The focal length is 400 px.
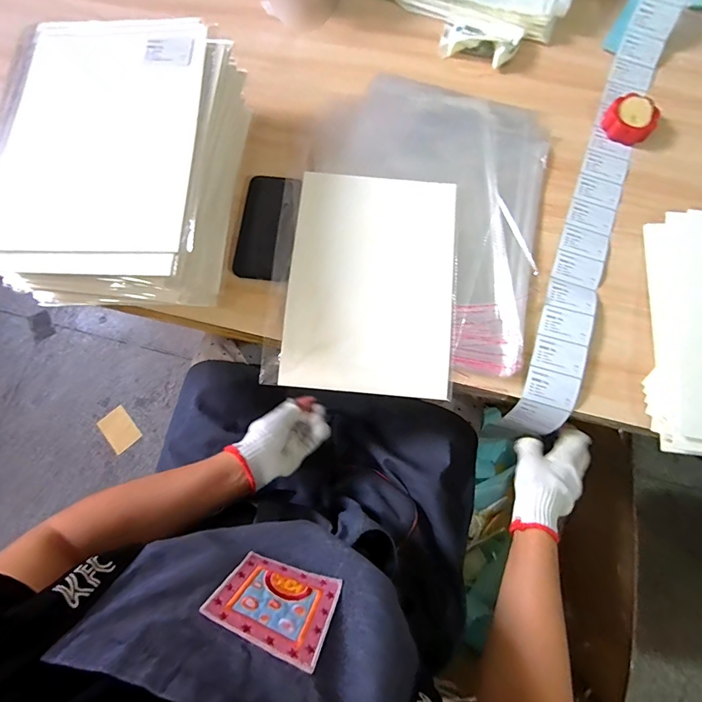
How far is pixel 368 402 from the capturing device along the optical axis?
2.209 ft

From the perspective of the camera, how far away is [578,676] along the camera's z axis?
29.76 inches

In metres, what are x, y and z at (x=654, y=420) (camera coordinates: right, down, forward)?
(0.357, 0.082, 0.468)

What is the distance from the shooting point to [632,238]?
1.723 feet

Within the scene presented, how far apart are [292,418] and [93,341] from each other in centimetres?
114.5

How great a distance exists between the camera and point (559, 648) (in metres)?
0.372

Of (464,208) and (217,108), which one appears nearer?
(217,108)

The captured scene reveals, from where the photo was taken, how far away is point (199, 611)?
25.4 cm

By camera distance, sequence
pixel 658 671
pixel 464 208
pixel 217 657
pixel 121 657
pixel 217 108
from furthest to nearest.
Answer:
1. pixel 658 671
2. pixel 464 208
3. pixel 217 108
4. pixel 217 657
5. pixel 121 657

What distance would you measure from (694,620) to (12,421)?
2.098m

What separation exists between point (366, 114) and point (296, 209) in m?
0.185

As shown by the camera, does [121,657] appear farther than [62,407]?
No

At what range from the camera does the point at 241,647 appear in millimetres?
244

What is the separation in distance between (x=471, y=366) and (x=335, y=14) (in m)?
0.584

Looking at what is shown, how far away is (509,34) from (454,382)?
0.518 m

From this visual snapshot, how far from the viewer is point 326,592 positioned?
11.98 inches

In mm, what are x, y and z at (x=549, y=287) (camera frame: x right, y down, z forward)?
(254, -82, 509)

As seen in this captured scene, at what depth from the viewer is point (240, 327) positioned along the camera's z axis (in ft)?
1.670

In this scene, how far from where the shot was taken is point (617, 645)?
71.6 centimetres

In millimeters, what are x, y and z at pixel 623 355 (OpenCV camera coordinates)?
(330, 5, 481)

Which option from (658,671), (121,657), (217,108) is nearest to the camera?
(121,657)

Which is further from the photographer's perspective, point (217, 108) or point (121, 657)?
point (217, 108)

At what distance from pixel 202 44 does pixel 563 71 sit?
50.7 cm
